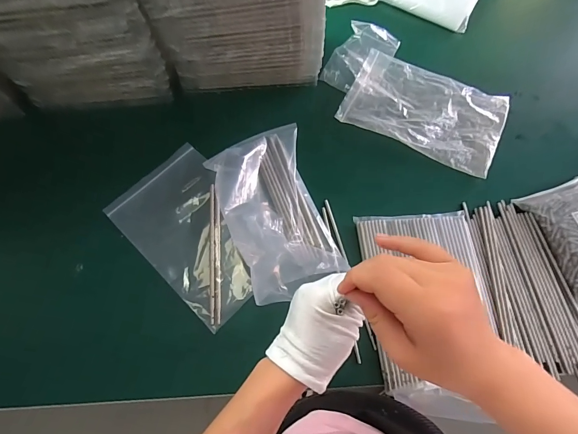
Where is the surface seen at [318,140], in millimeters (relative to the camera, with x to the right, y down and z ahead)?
(53, -143, 614)

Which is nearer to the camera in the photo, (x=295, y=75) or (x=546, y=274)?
(x=546, y=274)

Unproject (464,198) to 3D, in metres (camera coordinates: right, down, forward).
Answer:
(0.304, -0.033, 0.587)

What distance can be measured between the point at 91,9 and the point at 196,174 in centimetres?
28.3

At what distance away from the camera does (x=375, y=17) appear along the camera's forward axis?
0.745 m

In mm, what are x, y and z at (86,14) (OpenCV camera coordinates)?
(-297, -296, 466)

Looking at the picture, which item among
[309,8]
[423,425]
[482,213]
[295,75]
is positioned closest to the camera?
[423,425]

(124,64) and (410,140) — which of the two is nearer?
(124,64)

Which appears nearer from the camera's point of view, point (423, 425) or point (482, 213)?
point (423, 425)

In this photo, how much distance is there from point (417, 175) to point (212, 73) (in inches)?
16.76

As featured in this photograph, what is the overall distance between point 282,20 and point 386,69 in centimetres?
25.7

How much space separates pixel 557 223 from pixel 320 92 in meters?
0.463

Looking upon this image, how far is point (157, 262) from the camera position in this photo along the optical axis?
537 mm

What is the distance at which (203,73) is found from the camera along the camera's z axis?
62.5cm

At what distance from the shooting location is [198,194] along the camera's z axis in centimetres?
57.9

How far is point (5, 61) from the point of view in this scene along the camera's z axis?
514mm

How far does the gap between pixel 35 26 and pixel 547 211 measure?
840 millimetres

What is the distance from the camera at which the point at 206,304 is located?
51.9 centimetres

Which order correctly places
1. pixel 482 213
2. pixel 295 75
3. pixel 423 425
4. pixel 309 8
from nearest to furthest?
pixel 423 425, pixel 309 8, pixel 482 213, pixel 295 75

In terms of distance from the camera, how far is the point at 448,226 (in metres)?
0.563

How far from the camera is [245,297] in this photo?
51.0 cm

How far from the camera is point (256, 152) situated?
58.5 cm

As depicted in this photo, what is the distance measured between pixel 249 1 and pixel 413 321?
50.3 centimetres
